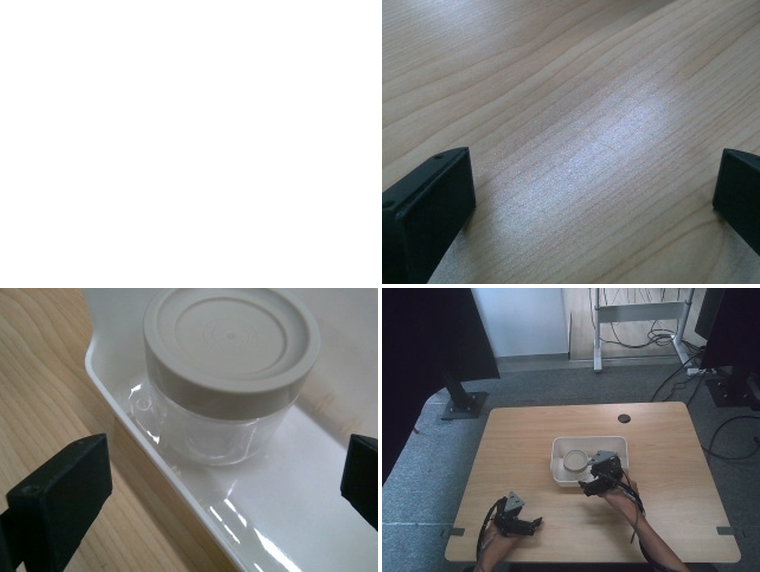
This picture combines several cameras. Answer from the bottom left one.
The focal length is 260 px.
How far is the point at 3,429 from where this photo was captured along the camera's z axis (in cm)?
18.7

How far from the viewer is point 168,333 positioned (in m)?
0.113

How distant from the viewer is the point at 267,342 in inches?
4.57

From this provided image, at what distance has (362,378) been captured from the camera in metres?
0.160

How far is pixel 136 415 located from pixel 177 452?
0.046 metres

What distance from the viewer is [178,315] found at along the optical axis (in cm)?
12.0

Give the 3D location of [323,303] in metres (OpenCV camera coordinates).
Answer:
(0.087, -0.081, 0.159)

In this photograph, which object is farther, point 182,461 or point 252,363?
point 182,461

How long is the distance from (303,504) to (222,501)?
5.3cm

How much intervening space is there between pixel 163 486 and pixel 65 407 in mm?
97

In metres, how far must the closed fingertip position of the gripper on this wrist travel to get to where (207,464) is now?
0.064

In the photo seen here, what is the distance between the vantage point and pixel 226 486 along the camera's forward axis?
0.167 meters

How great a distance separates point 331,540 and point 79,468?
0.500 ft

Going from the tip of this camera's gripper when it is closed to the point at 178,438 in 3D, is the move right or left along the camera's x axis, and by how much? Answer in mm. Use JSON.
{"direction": "left", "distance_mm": 21}

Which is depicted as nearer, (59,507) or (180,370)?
(59,507)

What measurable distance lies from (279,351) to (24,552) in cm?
11.4

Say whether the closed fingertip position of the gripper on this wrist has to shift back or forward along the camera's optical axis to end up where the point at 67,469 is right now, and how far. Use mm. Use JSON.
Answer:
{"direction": "back", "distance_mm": 43}

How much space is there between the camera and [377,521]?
74 mm

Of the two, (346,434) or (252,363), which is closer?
(252,363)

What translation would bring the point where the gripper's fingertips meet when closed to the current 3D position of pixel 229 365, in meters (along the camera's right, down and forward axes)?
(0.002, -0.034, -0.004)

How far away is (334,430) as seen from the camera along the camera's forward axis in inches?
7.35

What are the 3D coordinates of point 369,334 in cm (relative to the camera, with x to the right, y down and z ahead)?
(10.7, -5.7, 14.6)

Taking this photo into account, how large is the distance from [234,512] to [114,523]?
7.3cm

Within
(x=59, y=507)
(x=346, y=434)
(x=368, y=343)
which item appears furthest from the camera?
(x=346, y=434)

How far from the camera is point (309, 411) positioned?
0.642 ft

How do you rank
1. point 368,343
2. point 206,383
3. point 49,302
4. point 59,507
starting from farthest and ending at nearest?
point 49,302
point 368,343
point 206,383
point 59,507

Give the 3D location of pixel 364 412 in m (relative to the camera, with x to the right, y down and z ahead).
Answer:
(0.120, -0.012, 0.169)
